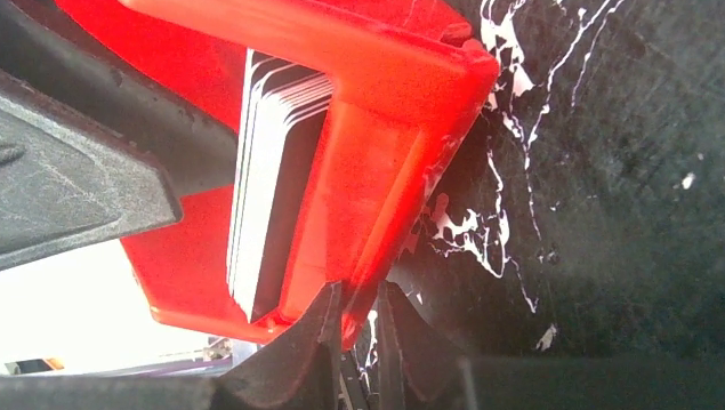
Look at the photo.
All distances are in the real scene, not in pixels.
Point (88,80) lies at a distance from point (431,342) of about 11.1 centimeters.
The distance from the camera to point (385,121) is 9.7 centimeters.
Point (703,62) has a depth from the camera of 7.2 centimeters.
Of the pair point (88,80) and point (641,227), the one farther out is point (88,80).
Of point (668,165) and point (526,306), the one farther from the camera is point (526,306).
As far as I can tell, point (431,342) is 9.3 centimeters from the camera.
